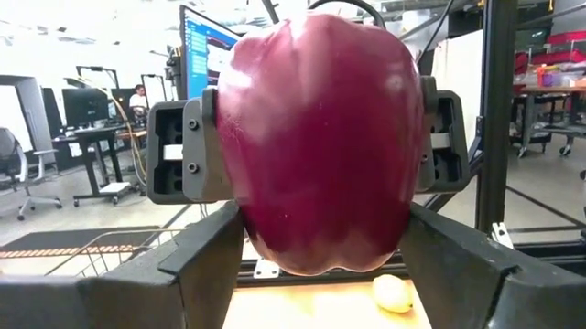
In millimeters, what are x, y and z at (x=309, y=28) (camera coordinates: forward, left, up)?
(80, -4, 38)

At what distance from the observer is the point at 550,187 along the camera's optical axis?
10.181 feet

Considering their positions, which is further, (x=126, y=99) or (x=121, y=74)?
(x=121, y=74)

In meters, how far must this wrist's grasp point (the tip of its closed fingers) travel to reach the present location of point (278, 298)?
0.491

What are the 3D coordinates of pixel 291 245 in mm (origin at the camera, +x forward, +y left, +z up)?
(88, 1, -23)

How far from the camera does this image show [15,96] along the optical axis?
4.398 m

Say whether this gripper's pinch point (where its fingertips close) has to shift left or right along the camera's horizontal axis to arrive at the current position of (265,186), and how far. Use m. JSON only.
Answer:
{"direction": "left", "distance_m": 0.018}

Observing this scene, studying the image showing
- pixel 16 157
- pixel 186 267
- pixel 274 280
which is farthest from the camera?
pixel 16 157

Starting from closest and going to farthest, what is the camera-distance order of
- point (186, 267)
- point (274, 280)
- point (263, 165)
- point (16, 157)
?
point (186, 267)
point (263, 165)
point (274, 280)
point (16, 157)

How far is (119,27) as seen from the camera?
4.884 m

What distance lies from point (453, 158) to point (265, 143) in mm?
139

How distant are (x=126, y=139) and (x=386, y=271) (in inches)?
184.86

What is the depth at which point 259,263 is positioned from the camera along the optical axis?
24.54 inches

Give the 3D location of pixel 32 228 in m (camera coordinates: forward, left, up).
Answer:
(3.438, 3.079, -0.709)

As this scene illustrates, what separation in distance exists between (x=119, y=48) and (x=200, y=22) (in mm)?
4984

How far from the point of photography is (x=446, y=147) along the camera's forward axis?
0.175 metres

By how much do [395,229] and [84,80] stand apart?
5.621 metres

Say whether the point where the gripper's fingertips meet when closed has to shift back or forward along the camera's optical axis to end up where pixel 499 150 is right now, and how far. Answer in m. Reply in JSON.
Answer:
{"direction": "forward", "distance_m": 0.388}

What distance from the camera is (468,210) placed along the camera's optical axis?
56.3 cm

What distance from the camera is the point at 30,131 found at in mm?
4533

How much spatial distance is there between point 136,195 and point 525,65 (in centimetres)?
604.2

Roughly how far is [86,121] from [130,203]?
46.87 inches

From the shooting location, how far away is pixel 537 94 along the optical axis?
3970 mm

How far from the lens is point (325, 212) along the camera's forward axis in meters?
0.083

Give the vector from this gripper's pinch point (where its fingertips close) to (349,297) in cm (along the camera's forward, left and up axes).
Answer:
(42.2, -8.7, -21.5)

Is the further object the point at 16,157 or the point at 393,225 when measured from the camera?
the point at 16,157

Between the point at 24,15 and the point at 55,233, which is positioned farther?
the point at 24,15
